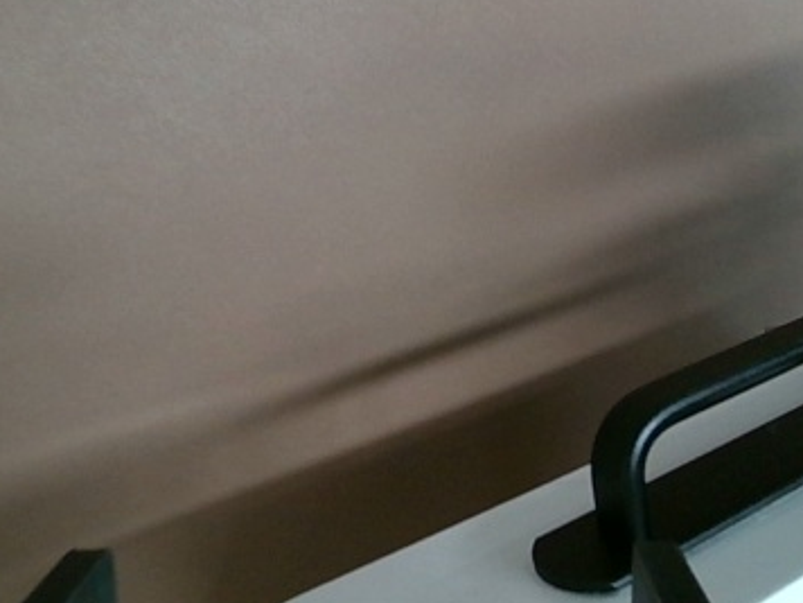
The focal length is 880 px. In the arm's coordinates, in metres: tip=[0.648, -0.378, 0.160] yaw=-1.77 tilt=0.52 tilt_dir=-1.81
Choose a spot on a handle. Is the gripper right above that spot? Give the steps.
Handle: pixel (655, 407)
Spot straight below the gripper: (171, 366)
Error right in the image ≈ 0.081 m
Error up in the image ≈ 0.012 m, ignoring height (the point only appears below the landing spot because of the viewpoint)
Image right, in the arm's axes = (cos(yaw), sin(yaw)) = (cos(-1.77), sin(-1.77)) = (-0.198, -0.980)
Image up, in the arm's axes = (-sin(yaw), cos(yaw)) = (0.980, -0.198)
Move = error right × image right + error up × image up = 0.081 × (-0.198, -0.980) + 0.012 × (0.980, -0.198) = (-0.004, -0.082) m
Target = tip + move = (0.648, -0.378) + (-0.004, -0.082) = (0.644, -0.460) m
Length of the move = √((-0.004)² + (-0.082)²) = 0.082 m
Lined up (within 0.02 m)? 0.082 ≥ 0.02, so no
